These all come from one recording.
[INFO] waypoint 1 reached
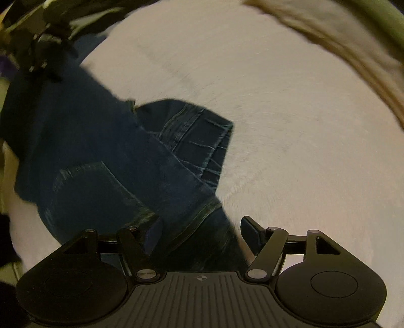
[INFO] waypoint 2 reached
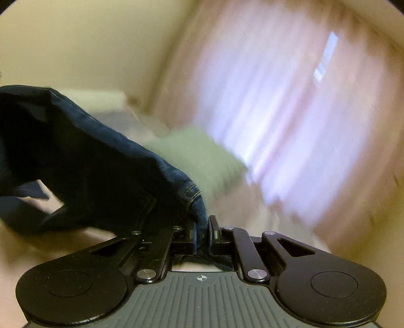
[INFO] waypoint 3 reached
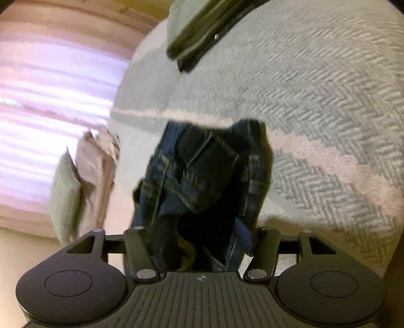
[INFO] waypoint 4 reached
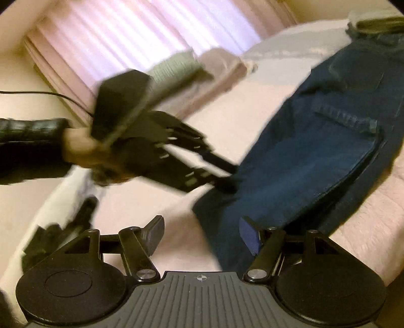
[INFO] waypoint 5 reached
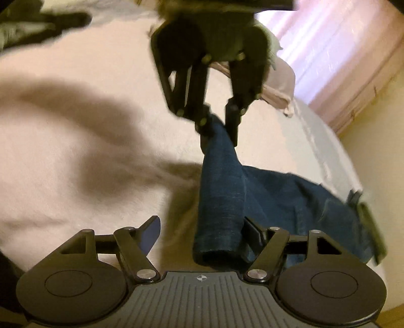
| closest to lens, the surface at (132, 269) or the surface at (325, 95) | The surface at (132, 269). |
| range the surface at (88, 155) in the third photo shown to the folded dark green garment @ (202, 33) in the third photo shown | 69.8 cm. |
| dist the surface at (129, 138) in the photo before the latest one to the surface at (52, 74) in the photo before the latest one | 245.5 cm. |
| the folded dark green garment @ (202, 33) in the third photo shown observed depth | 30.8 cm. |
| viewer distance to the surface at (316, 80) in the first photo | 23.6 cm. |
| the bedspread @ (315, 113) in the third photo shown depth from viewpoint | 14.8 cm. |
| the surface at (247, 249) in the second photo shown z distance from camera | 7.3 cm. |
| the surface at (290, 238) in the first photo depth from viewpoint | 8.4 cm. |
